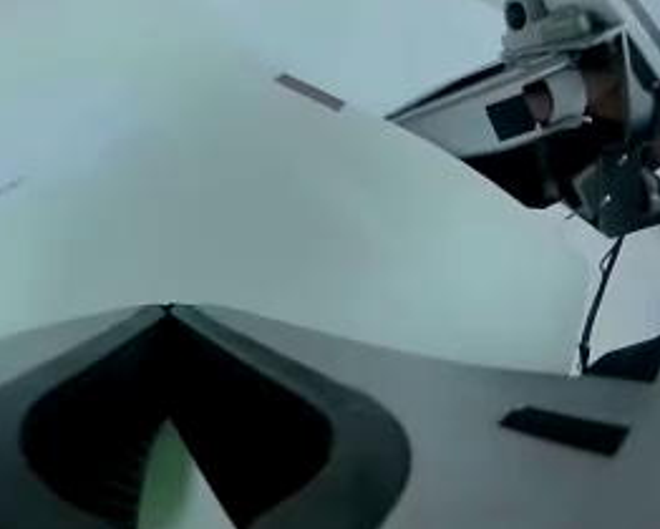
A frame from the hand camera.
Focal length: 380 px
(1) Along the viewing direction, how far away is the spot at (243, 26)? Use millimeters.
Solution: approx. 296 mm
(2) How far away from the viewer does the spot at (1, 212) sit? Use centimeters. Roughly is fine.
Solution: approx. 14 cm
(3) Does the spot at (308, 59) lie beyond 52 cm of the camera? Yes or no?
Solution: no
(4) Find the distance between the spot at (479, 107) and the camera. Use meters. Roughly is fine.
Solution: approx. 0.18 m
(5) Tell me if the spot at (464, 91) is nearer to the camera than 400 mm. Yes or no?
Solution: yes
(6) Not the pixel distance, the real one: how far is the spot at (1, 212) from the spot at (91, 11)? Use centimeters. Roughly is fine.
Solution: approx. 22 cm
